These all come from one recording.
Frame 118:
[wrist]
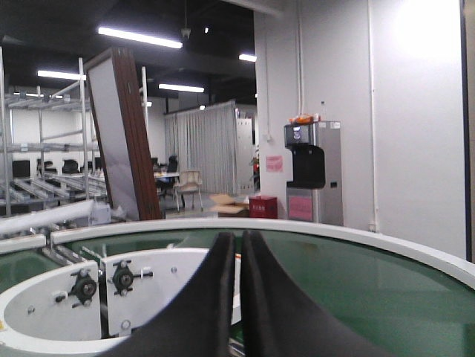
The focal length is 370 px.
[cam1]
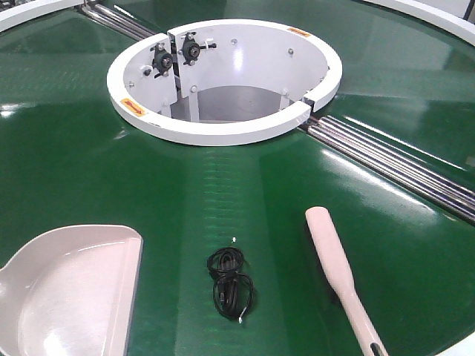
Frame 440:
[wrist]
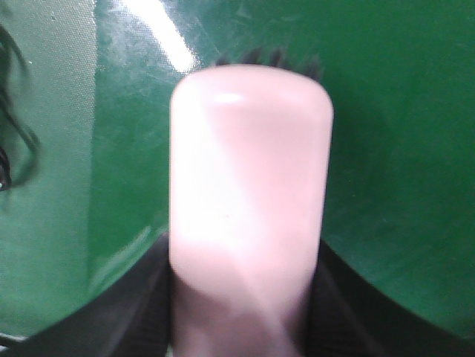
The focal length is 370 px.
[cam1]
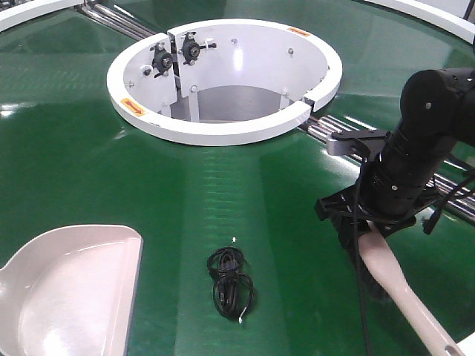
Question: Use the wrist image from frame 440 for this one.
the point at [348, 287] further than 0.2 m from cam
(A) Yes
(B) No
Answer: (B)

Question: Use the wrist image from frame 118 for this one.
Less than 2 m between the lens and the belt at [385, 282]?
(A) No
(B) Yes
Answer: (B)

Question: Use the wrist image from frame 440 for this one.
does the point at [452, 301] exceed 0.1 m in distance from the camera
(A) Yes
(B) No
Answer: (A)

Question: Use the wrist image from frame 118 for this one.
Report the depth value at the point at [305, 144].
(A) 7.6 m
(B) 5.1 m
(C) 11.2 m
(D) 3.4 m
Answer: (D)

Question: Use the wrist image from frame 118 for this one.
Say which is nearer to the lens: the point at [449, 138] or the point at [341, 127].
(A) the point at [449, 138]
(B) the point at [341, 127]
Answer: (A)

